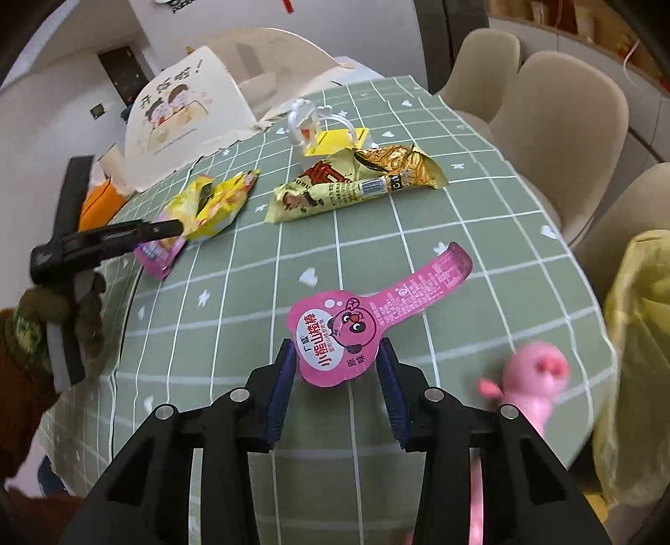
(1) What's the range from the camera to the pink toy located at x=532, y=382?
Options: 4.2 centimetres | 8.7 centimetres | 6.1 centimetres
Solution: 8.7 centimetres
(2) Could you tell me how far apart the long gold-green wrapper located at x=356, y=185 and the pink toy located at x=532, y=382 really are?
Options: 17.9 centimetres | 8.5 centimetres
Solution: 17.9 centimetres
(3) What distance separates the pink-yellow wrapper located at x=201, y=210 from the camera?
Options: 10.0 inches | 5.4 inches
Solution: 10.0 inches
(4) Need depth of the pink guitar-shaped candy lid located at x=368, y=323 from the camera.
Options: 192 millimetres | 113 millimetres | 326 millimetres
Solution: 113 millimetres
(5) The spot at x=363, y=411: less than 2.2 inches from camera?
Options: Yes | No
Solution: No
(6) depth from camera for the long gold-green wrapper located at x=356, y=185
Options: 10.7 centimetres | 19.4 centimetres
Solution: 19.4 centimetres
